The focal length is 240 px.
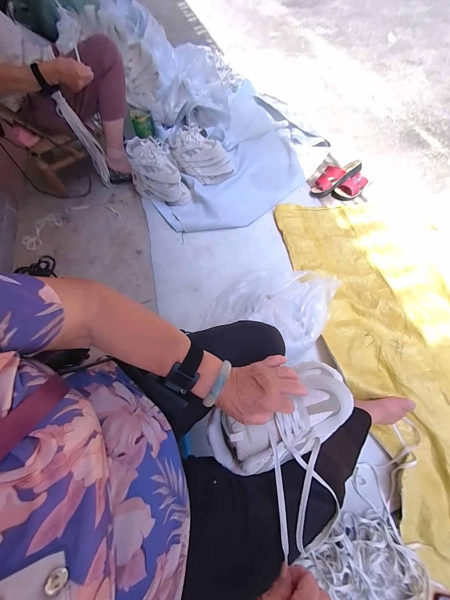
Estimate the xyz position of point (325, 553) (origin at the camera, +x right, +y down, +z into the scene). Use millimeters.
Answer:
(235, 588, 561)

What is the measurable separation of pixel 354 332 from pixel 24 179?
5.402 ft

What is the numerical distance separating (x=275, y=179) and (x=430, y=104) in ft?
4.018

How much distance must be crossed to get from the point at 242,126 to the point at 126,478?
1.546m

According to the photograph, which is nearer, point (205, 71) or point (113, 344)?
point (113, 344)

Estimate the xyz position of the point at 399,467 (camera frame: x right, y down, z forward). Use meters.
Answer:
(0.458, 0.441, 0.635)

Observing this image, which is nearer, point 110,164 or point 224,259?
point 224,259

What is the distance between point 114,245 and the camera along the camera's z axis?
3.413 ft

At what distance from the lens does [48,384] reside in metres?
0.216

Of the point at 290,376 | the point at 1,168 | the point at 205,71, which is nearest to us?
the point at 290,376

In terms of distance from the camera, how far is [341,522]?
0.604m

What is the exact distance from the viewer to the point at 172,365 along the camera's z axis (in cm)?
29.9

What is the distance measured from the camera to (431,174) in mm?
1201

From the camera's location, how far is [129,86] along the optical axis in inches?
39.63

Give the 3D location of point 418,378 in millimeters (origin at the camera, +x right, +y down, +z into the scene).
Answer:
(599, 242, 746)

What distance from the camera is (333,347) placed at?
0.756 meters

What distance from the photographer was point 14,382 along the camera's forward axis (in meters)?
0.181

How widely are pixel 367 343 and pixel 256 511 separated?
0.629 meters

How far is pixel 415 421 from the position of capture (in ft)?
2.301

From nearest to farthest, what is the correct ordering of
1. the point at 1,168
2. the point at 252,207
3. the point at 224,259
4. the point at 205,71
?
the point at 224,259
the point at 252,207
the point at 1,168
the point at 205,71

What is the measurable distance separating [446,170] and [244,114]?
1089 mm

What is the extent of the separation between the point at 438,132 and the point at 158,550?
6.767ft

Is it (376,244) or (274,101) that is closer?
(376,244)
